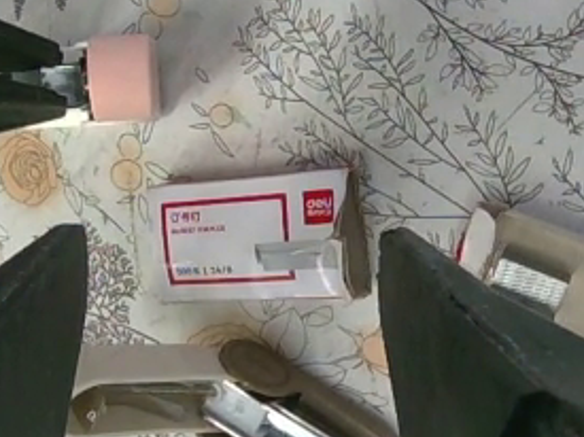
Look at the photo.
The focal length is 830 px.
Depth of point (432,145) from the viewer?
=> 9.7 in
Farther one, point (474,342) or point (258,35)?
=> point (258,35)
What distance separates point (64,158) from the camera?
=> 11.5 in
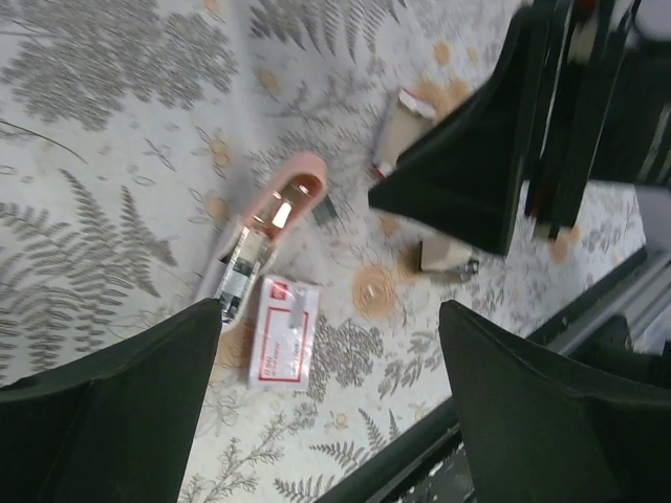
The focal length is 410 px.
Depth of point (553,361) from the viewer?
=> 3.5 in
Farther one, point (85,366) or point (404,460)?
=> point (404,460)
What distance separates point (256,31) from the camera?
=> 10.4 in
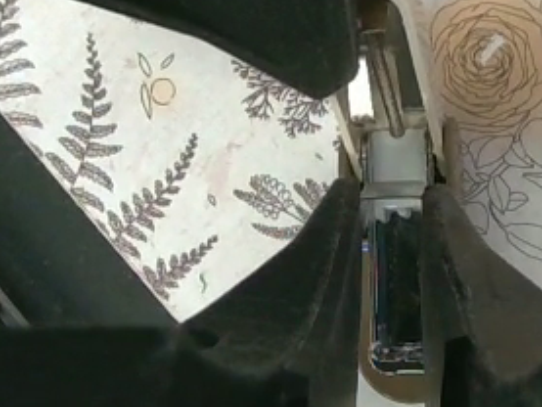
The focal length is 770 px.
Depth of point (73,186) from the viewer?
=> 8.8 in
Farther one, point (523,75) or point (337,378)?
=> point (523,75)
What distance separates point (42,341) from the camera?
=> 1.5 in
